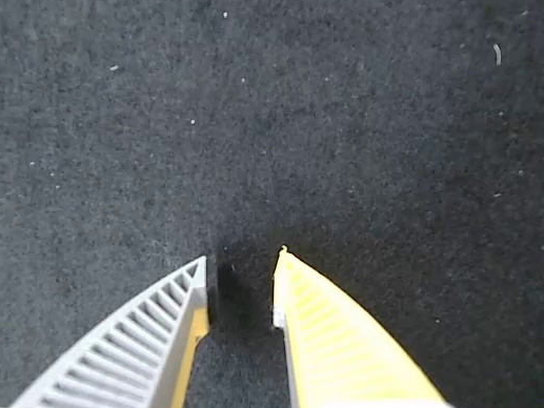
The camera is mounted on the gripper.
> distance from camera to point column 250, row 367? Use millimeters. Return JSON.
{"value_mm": 127}
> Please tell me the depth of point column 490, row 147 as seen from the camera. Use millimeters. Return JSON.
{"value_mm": 119}
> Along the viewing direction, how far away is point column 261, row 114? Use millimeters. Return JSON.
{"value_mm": 120}
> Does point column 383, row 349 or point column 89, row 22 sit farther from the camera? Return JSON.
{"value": "point column 89, row 22"}
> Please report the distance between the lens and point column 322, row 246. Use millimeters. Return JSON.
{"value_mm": 123}
